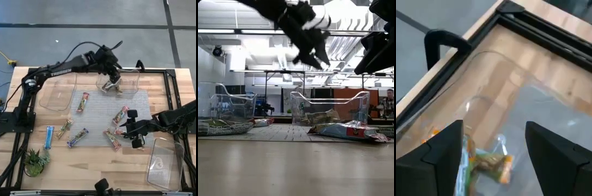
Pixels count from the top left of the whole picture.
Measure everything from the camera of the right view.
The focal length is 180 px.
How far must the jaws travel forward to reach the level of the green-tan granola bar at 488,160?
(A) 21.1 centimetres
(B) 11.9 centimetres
B
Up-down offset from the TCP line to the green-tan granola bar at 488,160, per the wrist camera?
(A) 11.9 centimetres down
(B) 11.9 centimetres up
A
